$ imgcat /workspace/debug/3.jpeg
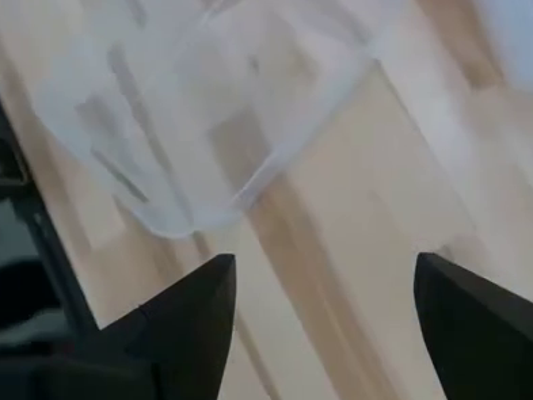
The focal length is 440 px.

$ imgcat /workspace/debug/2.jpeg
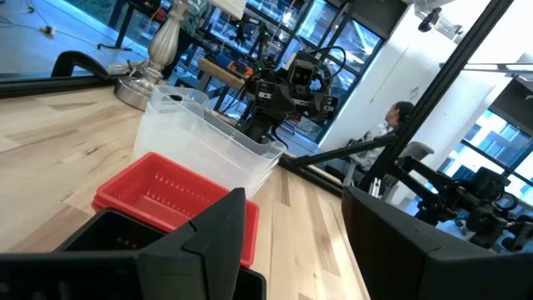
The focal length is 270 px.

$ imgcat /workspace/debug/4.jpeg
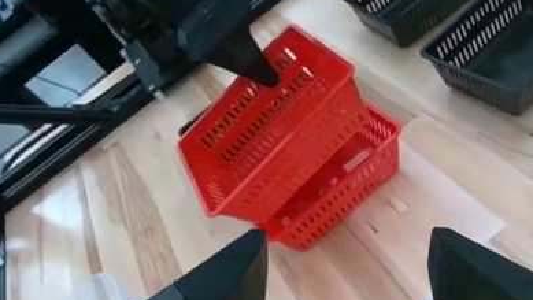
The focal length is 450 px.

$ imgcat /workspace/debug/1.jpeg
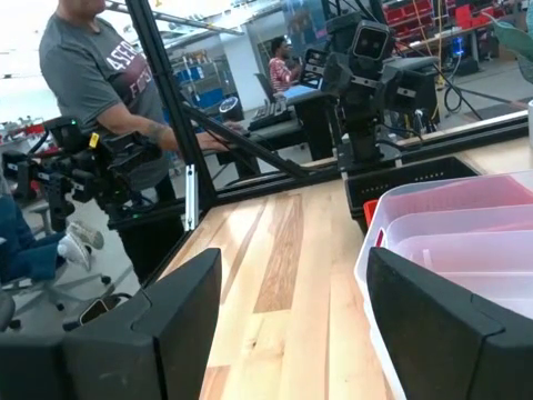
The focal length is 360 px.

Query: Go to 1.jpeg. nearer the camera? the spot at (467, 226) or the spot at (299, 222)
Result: the spot at (467, 226)
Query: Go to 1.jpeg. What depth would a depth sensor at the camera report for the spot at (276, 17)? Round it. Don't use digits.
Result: three hundred seventy-two centimetres
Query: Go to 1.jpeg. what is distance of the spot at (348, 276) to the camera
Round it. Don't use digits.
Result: forty-two centimetres
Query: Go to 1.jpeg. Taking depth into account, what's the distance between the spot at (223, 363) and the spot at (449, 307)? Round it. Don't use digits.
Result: thirty-two centimetres
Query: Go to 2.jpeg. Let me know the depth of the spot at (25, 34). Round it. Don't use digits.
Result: two hundred fifty-five centimetres
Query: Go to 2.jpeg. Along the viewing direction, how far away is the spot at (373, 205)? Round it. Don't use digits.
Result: nine centimetres
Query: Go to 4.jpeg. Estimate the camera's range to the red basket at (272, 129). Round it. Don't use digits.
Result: forty-four centimetres
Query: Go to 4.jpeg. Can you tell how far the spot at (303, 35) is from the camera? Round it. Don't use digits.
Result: thirty-eight centimetres
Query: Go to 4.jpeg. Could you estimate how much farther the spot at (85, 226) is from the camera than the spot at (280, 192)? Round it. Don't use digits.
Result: twenty-five centimetres
